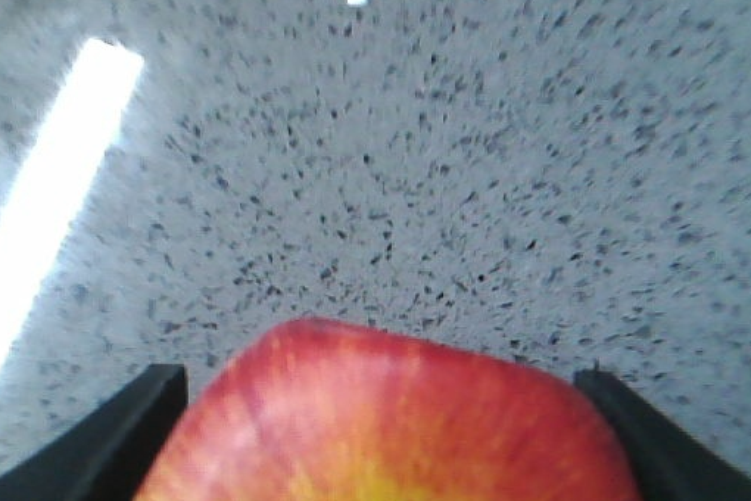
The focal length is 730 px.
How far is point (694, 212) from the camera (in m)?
0.174
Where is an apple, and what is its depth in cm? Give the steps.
Location: (360, 472)
Edge pixels: (153, 467), (628, 467)
Size in the image = 628 − 153 = 475 px
Real size ≈ 5.8 cm
Depth = focal length × real size / size in the image = 730 × 5.8 / 475 = 8.9 cm
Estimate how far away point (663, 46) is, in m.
0.182
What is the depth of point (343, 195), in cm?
17.3
